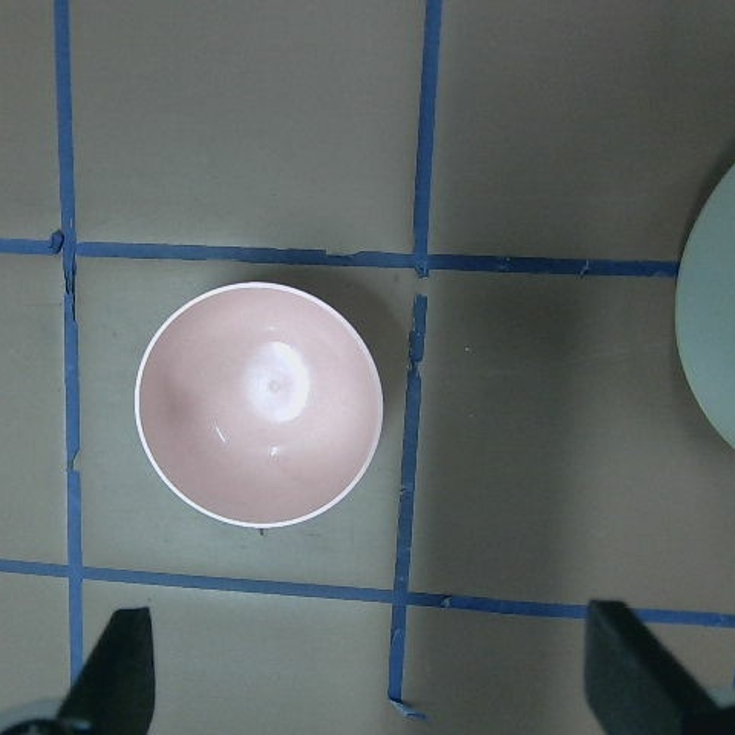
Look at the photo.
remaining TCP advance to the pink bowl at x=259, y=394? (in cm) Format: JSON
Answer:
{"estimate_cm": 32.3}
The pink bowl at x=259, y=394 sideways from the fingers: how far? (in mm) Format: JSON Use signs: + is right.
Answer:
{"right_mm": -48}
